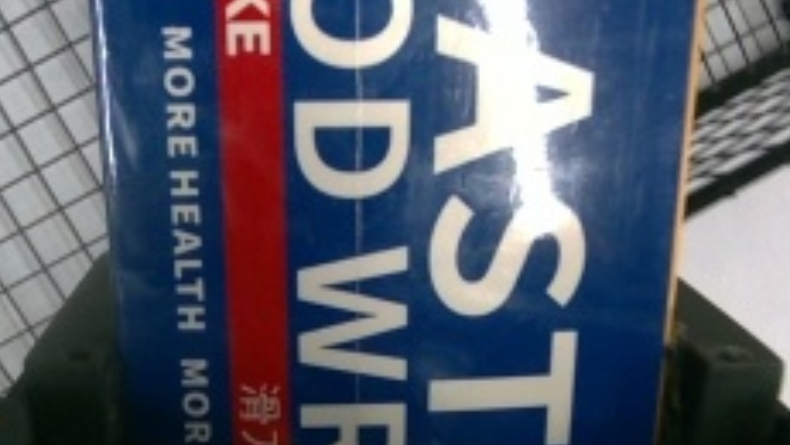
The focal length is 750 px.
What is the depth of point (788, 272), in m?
0.241
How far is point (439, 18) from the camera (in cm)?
6.4
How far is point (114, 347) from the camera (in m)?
0.074
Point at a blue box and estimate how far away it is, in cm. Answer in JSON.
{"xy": [395, 25], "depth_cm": 6.4}
